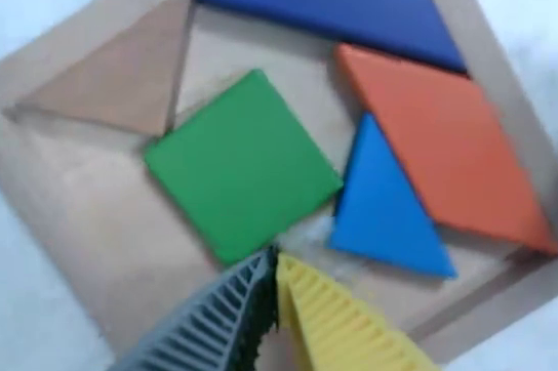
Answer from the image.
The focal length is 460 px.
With the camera looking straight north, which compass direction, west or east, leads from the orange parallelogram toward the green square?
Options: east | west
west
Scanning the photo from left to right, which object comes up first: the light blue small triangle at 385,205 or the green square?
Options: the green square | the light blue small triangle
the green square
An arrow in the image starts at the tan wooden triangle at 119,80 and ends at the orange parallelogram. Ignoring vertical movement, which way does it point, left or right?
Options: left | right
right
To have a horizontal scan of the image reach the light blue small triangle at 385,205 only after the tan wooden triangle at 119,80, should it begin at the left or right edge?
Options: right | left
left
